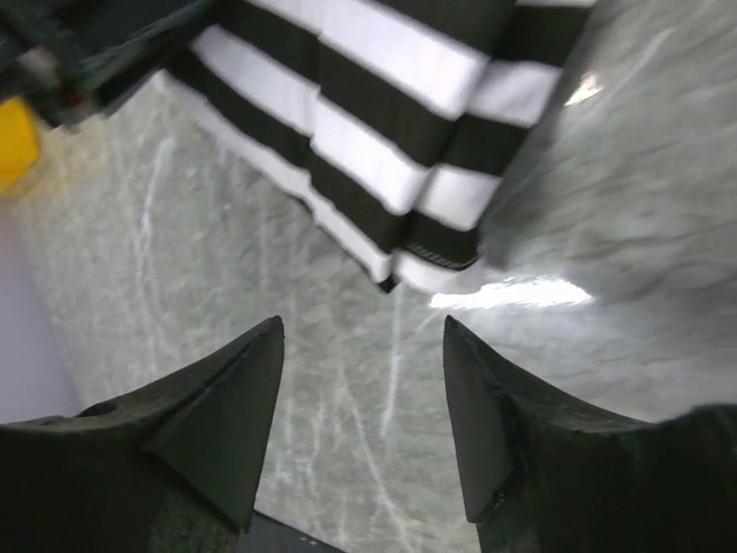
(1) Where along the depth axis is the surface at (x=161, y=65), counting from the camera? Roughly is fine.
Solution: About 23cm from the camera.
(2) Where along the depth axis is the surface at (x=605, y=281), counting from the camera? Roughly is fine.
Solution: About 16cm from the camera.
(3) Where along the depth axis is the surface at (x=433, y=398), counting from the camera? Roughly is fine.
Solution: About 23cm from the camera.
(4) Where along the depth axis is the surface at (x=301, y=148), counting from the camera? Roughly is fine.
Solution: About 20cm from the camera.
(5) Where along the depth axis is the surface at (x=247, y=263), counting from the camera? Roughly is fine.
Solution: About 30cm from the camera.
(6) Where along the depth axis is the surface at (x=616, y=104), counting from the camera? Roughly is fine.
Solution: About 15cm from the camera.
